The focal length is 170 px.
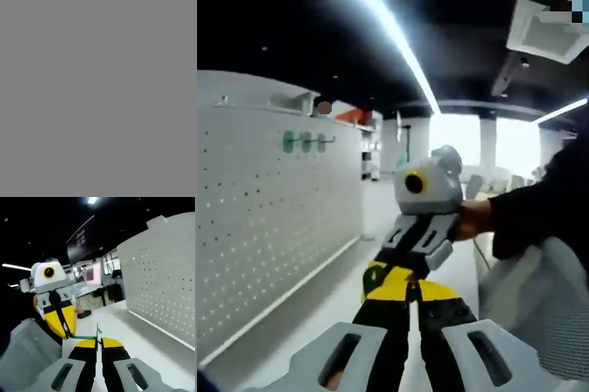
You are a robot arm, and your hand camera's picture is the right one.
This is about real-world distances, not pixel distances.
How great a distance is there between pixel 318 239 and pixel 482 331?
1.379 ft

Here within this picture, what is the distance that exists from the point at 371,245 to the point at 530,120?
239.60 inches

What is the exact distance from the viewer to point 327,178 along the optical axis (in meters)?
0.42

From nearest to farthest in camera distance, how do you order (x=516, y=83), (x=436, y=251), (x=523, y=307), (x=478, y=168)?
(x=436, y=251), (x=523, y=307), (x=516, y=83), (x=478, y=168)

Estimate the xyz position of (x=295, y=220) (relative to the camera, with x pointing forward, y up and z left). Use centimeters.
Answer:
(32.5, -4.9, 20.9)

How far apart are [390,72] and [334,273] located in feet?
12.52

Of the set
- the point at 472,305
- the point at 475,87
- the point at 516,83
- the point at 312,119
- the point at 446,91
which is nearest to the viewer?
the point at 472,305

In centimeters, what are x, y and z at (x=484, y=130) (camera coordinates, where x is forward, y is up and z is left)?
(450.0, 203.7, -272.8)

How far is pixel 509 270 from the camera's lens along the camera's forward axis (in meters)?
0.26

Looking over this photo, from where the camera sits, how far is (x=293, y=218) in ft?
1.05

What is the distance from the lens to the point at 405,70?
2898 millimetres

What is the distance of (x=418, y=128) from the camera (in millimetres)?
5047

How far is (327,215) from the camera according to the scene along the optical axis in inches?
17.02

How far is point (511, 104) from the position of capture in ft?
11.23

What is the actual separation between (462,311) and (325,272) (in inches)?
16.22

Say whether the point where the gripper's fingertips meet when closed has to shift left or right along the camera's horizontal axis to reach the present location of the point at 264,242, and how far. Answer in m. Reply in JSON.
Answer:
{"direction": "left", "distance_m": 0.248}

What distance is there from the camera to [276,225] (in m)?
0.28

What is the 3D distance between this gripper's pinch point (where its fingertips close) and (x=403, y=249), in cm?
6.4

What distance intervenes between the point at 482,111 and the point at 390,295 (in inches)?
223.19

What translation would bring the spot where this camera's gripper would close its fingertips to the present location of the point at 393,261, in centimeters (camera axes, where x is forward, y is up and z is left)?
(4.0, -1.1, 0.9)

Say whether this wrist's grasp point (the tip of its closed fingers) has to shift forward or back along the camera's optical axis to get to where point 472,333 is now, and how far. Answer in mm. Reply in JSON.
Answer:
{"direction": "back", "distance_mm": 78}

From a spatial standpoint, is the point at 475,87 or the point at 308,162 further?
the point at 475,87

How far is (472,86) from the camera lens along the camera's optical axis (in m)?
3.32

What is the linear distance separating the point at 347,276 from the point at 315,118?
0.38 m

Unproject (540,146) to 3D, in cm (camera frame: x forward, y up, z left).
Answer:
(389.6, 164.5, -465.5)

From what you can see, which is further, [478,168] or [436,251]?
[478,168]

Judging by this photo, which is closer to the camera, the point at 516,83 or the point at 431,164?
the point at 431,164
